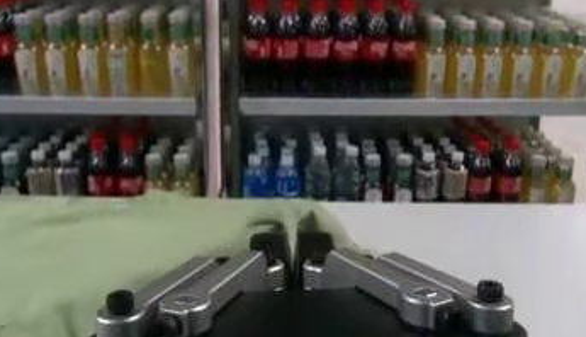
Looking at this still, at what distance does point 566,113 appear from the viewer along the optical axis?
4.460 feet

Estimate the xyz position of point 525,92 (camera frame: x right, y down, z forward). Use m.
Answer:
(0.580, -0.189, 1.362)

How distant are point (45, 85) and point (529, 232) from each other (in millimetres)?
1205

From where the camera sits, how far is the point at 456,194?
1414mm

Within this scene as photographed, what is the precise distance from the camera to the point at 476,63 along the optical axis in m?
1.340

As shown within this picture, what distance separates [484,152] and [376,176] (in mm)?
281

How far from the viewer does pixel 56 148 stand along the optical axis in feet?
4.810

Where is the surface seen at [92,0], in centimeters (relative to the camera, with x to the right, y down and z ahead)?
(-56.7, -47.5, 157.0)

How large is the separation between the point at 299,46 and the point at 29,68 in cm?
64.7

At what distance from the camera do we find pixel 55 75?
4.385ft

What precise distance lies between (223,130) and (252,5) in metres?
0.306

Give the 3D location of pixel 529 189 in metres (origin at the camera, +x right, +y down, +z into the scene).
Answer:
(0.607, 0.054, 1.413)

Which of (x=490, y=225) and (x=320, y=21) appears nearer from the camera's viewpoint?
(x=490, y=225)

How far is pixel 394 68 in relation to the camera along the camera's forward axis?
1.364 meters

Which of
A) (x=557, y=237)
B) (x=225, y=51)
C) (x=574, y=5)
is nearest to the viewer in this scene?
(x=557, y=237)

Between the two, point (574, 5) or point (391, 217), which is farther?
point (574, 5)

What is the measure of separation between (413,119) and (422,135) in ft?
0.186

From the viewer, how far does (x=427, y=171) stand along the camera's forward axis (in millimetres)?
1398

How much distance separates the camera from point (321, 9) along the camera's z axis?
132.4 cm

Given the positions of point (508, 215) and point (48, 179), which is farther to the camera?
point (48, 179)

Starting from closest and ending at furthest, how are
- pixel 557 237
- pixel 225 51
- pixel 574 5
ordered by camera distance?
pixel 557 237, pixel 225 51, pixel 574 5

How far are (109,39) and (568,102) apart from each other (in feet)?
3.705

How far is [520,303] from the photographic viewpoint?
0.399 meters
